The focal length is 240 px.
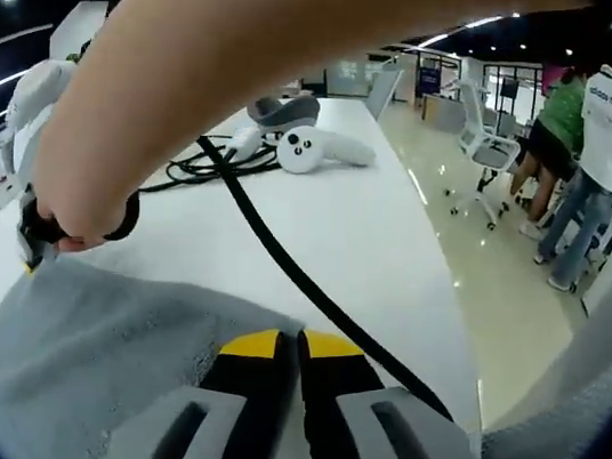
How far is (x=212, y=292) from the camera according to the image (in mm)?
152

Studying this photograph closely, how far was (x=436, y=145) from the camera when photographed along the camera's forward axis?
120.83 inches

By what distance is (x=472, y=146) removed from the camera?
1.369 meters

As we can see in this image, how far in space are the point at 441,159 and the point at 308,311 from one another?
3128mm

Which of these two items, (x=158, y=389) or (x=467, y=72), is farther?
(x=467, y=72)

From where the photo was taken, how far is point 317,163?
12.18 inches

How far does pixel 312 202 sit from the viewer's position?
0.250 metres

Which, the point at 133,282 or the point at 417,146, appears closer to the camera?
the point at 133,282

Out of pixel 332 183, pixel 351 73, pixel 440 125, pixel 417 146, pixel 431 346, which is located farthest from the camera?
pixel 351 73

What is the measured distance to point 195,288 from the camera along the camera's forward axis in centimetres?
15.4

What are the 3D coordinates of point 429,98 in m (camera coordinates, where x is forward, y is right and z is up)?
(3.922, 2.540, 2.633)

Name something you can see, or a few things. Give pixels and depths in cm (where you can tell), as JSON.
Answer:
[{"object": "white table", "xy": [344, 207], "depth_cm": 24.1}, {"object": "office chair", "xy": [486, 150], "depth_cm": 133.4}, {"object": "grey towel", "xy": [93, 344]}, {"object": "black cable", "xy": [287, 270]}]

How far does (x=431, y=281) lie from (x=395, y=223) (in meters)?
0.076

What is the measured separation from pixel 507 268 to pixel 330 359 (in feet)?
5.520

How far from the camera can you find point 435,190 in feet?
6.437

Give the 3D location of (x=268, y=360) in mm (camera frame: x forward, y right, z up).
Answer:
(83, -14, -50)

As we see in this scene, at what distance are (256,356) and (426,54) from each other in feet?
21.632

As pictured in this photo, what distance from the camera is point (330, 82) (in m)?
5.184
